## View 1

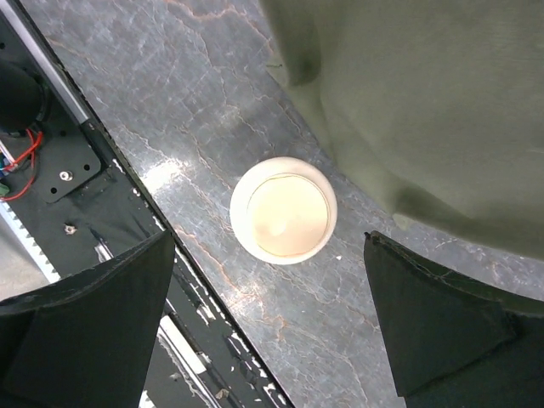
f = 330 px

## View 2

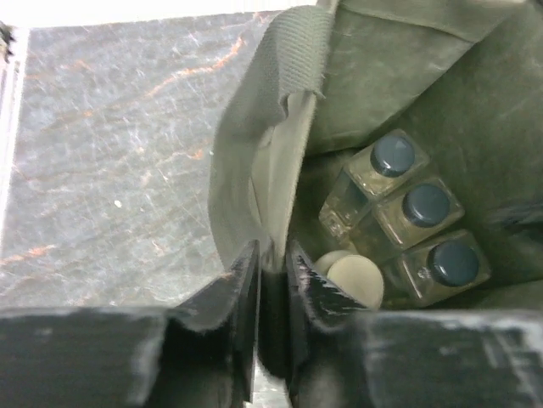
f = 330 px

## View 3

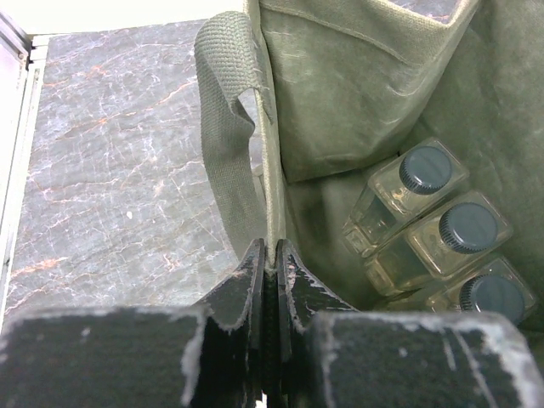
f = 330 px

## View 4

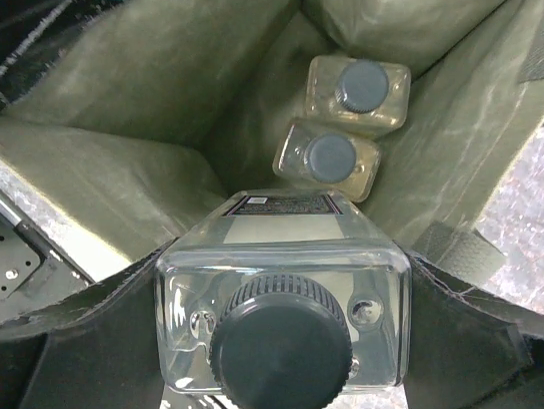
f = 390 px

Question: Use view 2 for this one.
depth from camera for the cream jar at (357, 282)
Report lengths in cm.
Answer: approximately 26.7 centimeters

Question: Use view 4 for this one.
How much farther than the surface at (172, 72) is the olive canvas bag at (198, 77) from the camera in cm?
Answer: approximately 4.4 centimeters

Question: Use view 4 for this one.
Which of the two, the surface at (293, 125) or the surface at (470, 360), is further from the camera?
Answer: the surface at (293, 125)

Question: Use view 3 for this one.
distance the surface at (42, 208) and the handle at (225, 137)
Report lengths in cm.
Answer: approximately 39.8 centimeters

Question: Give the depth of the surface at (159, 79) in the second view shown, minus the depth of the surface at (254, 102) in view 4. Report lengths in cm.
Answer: 7.6 centimeters

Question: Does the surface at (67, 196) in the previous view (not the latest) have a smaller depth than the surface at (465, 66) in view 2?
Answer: no

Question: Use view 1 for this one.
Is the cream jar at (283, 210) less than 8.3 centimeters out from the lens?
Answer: no

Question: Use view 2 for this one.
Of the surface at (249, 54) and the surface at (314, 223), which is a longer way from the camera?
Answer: the surface at (249, 54)

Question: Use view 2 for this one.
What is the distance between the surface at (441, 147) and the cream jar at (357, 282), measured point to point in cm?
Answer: approximately 14.7 centimeters

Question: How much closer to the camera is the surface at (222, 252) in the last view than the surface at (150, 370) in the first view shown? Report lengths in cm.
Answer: 23.0 centimeters

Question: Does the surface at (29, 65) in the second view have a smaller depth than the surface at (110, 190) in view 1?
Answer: no

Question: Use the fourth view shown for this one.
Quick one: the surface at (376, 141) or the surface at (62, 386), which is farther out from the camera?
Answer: the surface at (376, 141)

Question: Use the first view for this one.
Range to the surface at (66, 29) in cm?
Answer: approximately 32.3 centimeters

